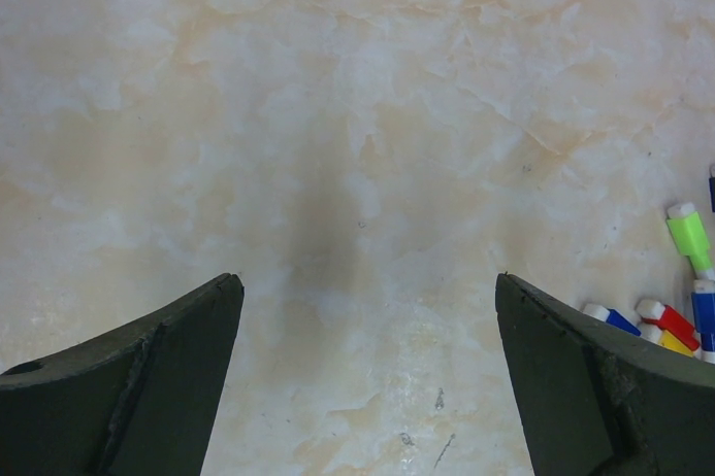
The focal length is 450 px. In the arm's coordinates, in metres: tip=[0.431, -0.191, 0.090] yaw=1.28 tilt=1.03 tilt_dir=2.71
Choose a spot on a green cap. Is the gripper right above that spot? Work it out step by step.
Green cap: at (685, 223)
Spot straight below the gripper: (332, 289)
Gap right in the image ≈ 0.207 m
Gap up in the image ≈ 0.040 m
Image right, in the arm's axes = (cos(yaw), sin(yaw)) = (cos(1.28), sin(1.28)) = (0.287, 0.958)
Image up, in the arm's axes = (-sin(yaw), cos(yaw)) = (-0.958, 0.287)
Move = gap right · image right + gap up · image up = 0.207 · (0.287, 0.958) + 0.040 · (-0.958, 0.287) = (0.021, 0.210) m
New position = tip + move = (0.431, -0.191) + (0.021, 0.210) = (0.452, 0.019) m
Distance to move = √(0.021² + 0.210²) = 0.211 m
Lined up (within 0.02 m)? 0.211 ≥ 0.02, so no
